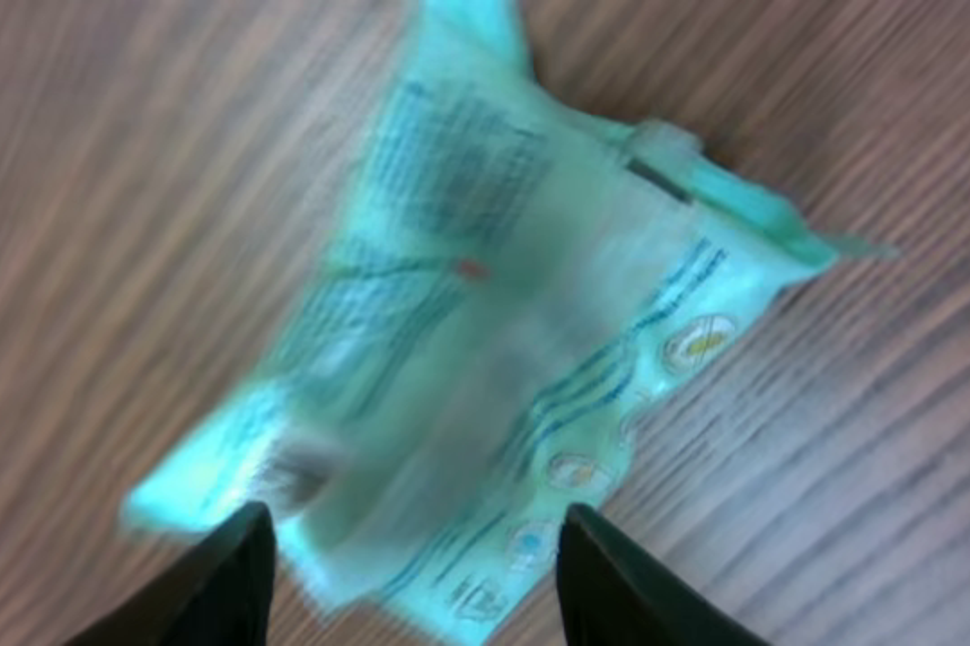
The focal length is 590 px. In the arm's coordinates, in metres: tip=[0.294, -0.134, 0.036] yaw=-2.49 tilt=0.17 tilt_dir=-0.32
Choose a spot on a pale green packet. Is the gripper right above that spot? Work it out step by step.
Pale green packet: pixel (555, 259)
Spot straight below the gripper: (431, 414)
Error right in the image ≈ 0.024 m
Error up in the image ≈ 0.040 m
Image right, in the arm's axes = (cos(yaw), sin(yaw)) = (cos(-2.49), sin(-2.49)) = (-0.795, -0.606)
Image up, in the arm's axes = (-sin(yaw), cos(yaw)) = (0.606, -0.795)
Move = error right * image right + error up * image up = 0.024 * (-0.795, -0.606) + 0.040 * (0.606, -0.795) = (0.005, -0.046) m
Target = tip + move = (0.294, -0.134) + (0.005, -0.046) = (0.299, -0.180) m
Distance to move = sqrt(0.005^2 + (-0.046)^2) = 0.046 m
Lined up (within 0.02 m)? 0.046 >= 0.02, so no
